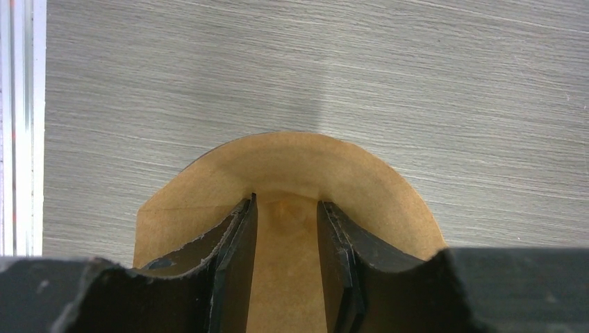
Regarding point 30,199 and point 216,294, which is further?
point 30,199

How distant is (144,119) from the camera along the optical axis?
11.84 inches

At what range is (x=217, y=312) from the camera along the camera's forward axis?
0.067 metres

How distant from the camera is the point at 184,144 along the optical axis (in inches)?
12.07

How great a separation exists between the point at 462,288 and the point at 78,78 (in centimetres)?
36.1

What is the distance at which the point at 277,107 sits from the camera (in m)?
0.303

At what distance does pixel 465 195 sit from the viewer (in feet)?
1.069

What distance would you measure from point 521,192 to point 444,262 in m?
0.374

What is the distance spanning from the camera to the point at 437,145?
31.5 centimetres

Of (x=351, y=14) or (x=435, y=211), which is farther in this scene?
(x=435, y=211)

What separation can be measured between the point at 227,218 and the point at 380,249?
0.056 meters

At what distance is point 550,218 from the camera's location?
334 mm

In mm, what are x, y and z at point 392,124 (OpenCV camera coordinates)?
(101, -44, 309)

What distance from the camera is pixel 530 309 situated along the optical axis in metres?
0.030

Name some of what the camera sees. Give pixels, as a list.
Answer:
- brown paper coffee filter (291, 163)

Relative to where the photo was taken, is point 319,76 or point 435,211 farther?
point 435,211

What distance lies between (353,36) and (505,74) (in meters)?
0.162

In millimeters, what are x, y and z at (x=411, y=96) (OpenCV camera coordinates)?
(119, -72, 305)
